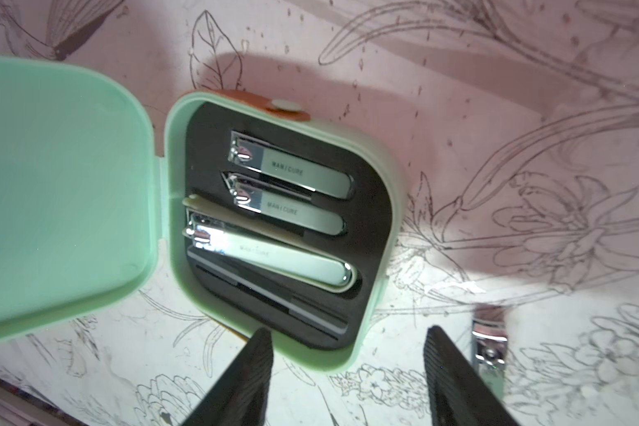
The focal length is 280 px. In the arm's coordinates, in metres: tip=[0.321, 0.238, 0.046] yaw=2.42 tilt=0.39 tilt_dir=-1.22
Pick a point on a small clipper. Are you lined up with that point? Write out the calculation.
Small clipper: at (254, 154)
Where the gripper would land: (369, 299)
Error right in the image: about -0.051 m
Error up in the image: about 0.054 m
Image right, in the arm's axes = (cos(yaw), sin(yaw)) = (cos(2.42), sin(2.42)) = (-0.751, 0.661)
Image up, in the arm's axes = (-sin(yaw), cos(yaw)) = (-0.661, -0.751)
Move = error right * image right + error up * image up = -0.051 * (-0.751, 0.661) + 0.054 * (-0.661, -0.751) = (0.003, -0.074) m
Goal = tip + move = (0.321, 0.238) + (0.003, -0.074) = (0.324, 0.164) m
Distance to move = sqrt(0.003^2 + (-0.074)^2) = 0.074 m
Lined up (within 0.02 m)? 0.074 >= 0.02, so no
